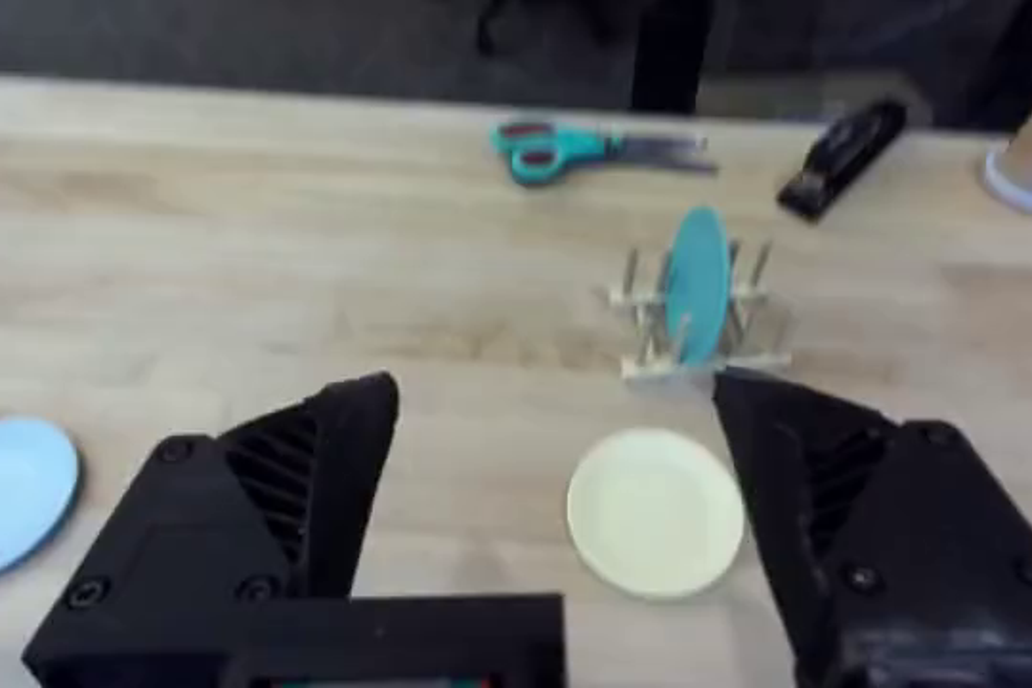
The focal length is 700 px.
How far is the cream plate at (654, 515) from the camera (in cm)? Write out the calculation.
Physical size: about 11.5 cm
Opposite edges: (656, 429), (656, 601)
Apparent size = 601 - 429 = 172 px
Distance from the camera = focal length * physical size / apparent size = 700 * 11.5 / 172 = 46.8 cm
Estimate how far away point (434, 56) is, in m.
2.316
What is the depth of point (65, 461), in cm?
47.2
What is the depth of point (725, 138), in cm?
69.2
